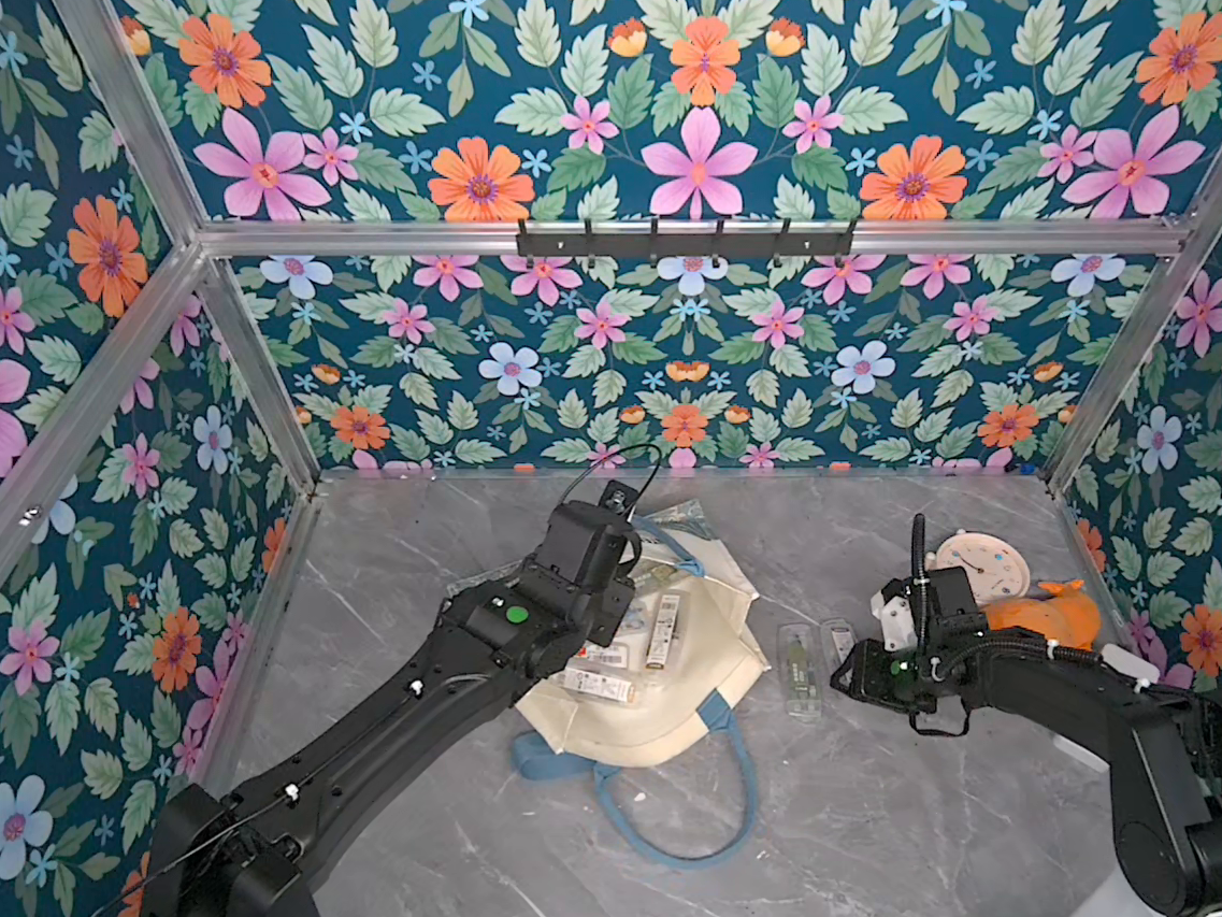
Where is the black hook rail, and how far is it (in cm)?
(590, 246), 94.0 cm
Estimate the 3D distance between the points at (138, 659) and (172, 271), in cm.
44.7
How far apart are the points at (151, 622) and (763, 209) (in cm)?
87.0
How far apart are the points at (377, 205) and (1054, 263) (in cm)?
84.1
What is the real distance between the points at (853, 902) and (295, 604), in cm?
81.6
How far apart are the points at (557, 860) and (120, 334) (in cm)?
72.9
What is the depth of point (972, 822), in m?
0.888
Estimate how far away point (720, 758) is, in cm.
93.9
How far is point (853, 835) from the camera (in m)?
0.886
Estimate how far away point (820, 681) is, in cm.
98.7
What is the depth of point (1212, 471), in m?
0.941
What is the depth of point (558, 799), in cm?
91.2
